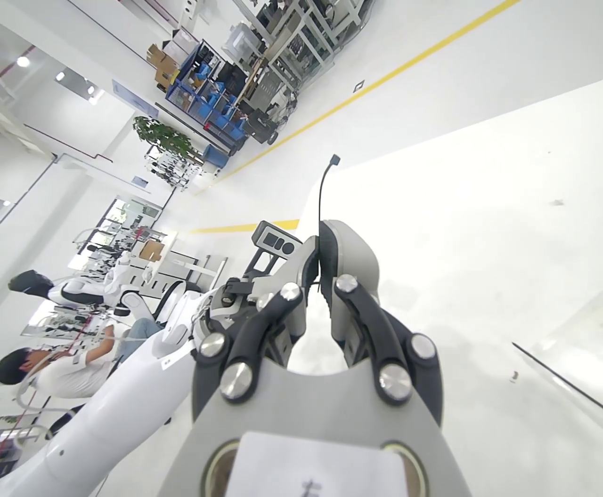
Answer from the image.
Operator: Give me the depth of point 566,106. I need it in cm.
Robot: The camera is 29.8 cm from point 566,106.
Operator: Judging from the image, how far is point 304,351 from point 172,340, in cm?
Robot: Estimated: 22.8 cm.
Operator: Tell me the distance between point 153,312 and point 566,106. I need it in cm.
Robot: Just about 347.9 cm.
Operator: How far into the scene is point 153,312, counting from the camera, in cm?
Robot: Roughly 255.8 cm.
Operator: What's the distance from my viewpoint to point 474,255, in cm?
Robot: Looks like 29.3 cm.
